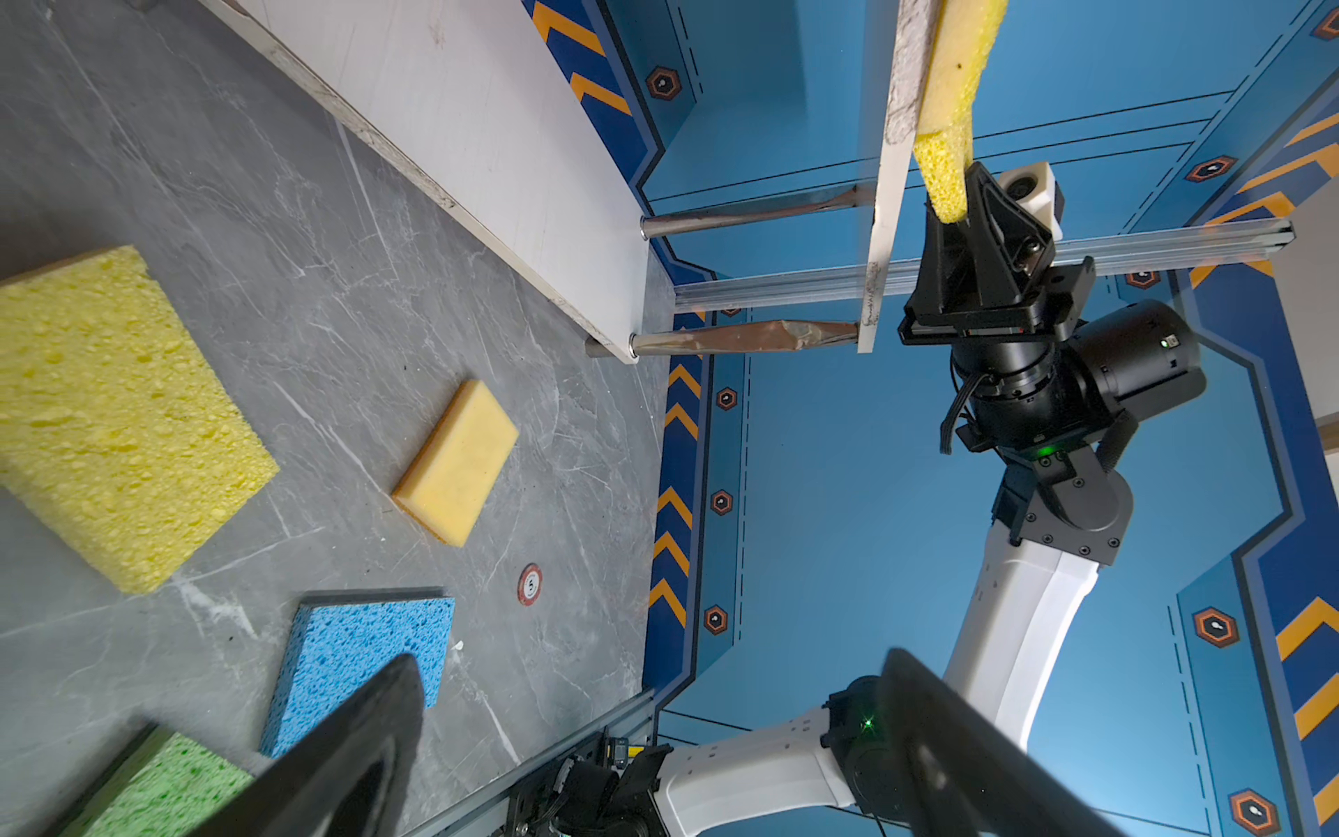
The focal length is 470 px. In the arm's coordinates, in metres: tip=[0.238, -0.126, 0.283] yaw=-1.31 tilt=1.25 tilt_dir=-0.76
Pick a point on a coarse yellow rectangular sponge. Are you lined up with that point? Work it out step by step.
Coarse yellow rectangular sponge: at (132, 451)
Where the gripper would land, going straight down: (17, 559)
Offset right in the image: about 0.020 m
Offset up in the image: about 0.041 m
Image right, in the arm's axes = (cos(yaw), sin(yaw)) = (cos(-1.31), sin(-1.31)) = (0.258, -0.966)
Image up, in the arm's axes = (-sin(yaw), cos(yaw)) = (0.966, 0.258)
Move = offset right * image right + offset up * image up = 0.020 * (0.258, -0.966) + 0.041 * (0.966, 0.258) = (0.045, -0.009) m
New position = tip + move = (0.238, -0.126) + (0.045, -0.009) = (0.283, -0.135) m
Length of the move = sqrt(0.045^2 + (-0.009)^2) = 0.046 m
Lined up (within 0.02 m)? 0.046 >= 0.02, so no
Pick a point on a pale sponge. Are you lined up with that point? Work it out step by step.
Pale sponge: at (946, 79)
Where the gripper would land, going straight down: (17, 559)
Offset right in the image: about 0.139 m
Offset up in the image: about 0.191 m
Image right, in the arm's axes = (cos(yaw), sin(yaw)) = (cos(-1.31), sin(-1.31)) = (0.258, -0.966)
Image up, in the arm's axes = (-sin(yaw), cos(yaw)) = (0.966, 0.258)
Move = offset right * image right + offset up * image up = 0.139 * (0.258, -0.966) + 0.191 * (0.966, 0.258) = (0.220, -0.085) m
New position = tip + move = (0.238, -0.126) + (0.220, -0.085) = (0.458, -0.211) m
Length of the move = sqrt(0.220^2 + (-0.085)^2) = 0.236 m
Lined up (within 0.02 m)? 0.236 >= 0.02, so no
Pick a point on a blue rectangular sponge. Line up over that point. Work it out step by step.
Blue rectangular sponge: at (346, 637)
Where the gripper would land, going straight down: (17, 559)
Offset right in the image: about 0.130 m
Offset up in the image: about -0.074 m
Image right, in the arm's axes = (cos(yaw), sin(yaw)) = (cos(-1.31), sin(-1.31)) = (0.258, -0.966)
Image up, in the arm's axes = (-sin(yaw), cos(yaw)) = (0.966, 0.258)
Move = offset right * image right + offset up * image up = 0.130 * (0.258, -0.966) + (-0.074) * (0.966, 0.258) = (-0.038, -0.145) m
New position = tip + move = (0.238, -0.126) + (-0.038, -0.145) = (0.200, -0.271) m
Length of the move = sqrt((-0.038)^2 + (-0.145)^2) = 0.150 m
Lined up already (within 0.02 m)? 0.150 >= 0.02, so no
